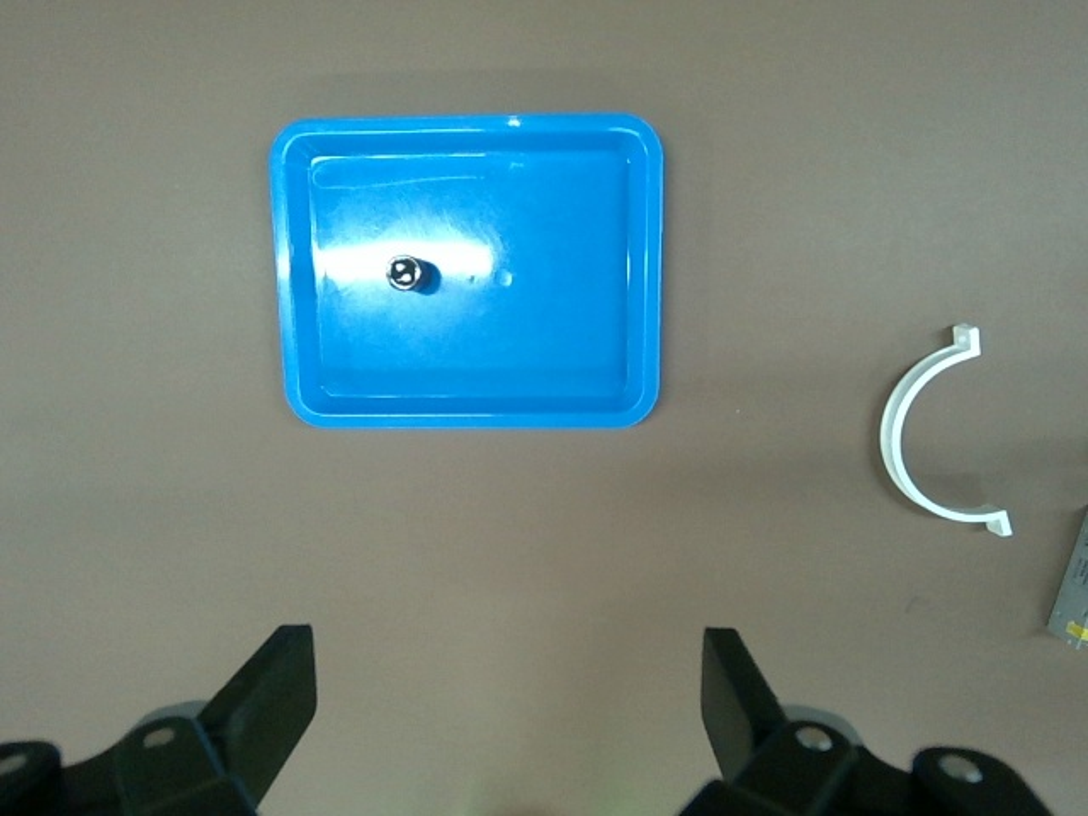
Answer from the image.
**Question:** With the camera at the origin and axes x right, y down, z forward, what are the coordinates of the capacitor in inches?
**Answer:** (-4.6, -4.7, 21.7)

